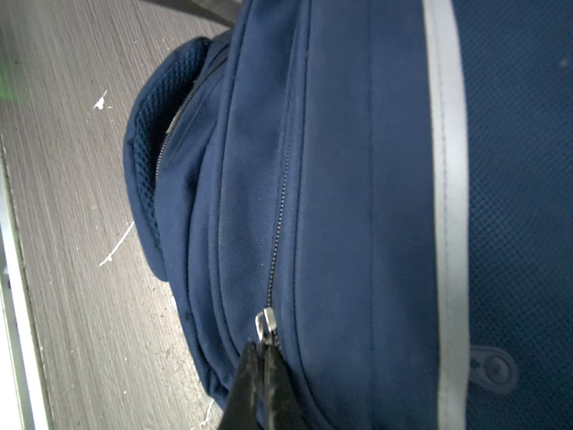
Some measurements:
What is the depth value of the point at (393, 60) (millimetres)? 79 mm, roughly.
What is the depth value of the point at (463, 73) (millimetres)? 77 mm, roughly.
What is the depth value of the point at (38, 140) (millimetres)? 208 mm, roughly.
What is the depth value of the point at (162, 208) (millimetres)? 111 mm, roughly.
